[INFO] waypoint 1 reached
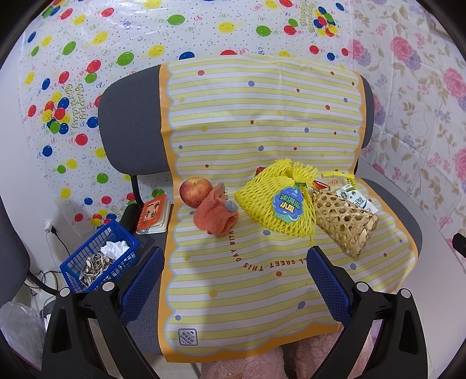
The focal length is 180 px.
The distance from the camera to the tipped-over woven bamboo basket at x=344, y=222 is 0.276 m.
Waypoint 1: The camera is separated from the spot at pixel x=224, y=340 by 0.204 m.
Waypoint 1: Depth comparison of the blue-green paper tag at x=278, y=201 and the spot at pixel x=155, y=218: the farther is the spot at pixel x=155, y=218.
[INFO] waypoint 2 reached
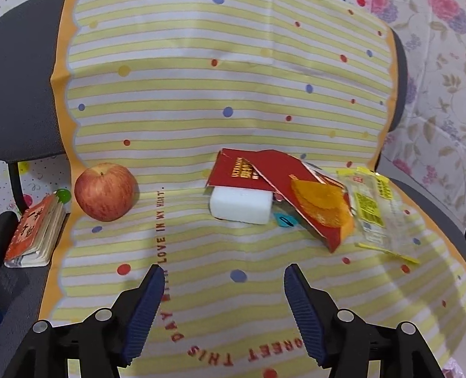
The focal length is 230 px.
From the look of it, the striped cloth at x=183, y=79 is 0.260 m from the camera.
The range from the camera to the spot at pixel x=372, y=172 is 0.397 m.
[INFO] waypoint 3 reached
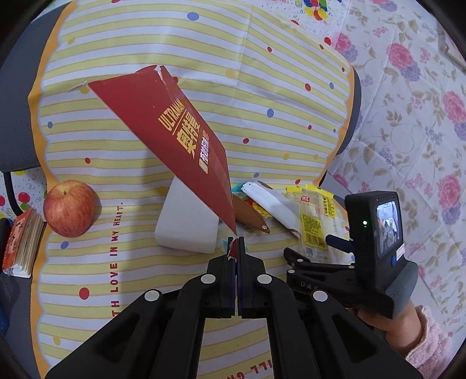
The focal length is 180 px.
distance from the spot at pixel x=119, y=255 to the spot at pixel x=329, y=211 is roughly 0.368 m
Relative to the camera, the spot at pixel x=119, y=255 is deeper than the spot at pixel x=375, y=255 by 0.064 m.
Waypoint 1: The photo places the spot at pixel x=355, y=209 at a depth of 0.275 m.
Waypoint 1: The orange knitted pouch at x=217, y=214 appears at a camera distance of 0.358 m.
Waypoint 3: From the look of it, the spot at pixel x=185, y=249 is 0.194 m from the camera.
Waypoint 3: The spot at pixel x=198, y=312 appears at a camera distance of 0.058 m.
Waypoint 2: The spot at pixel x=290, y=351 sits 0.139 m from the camera.
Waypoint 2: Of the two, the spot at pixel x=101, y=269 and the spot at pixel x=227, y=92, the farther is the spot at pixel x=227, y=92.
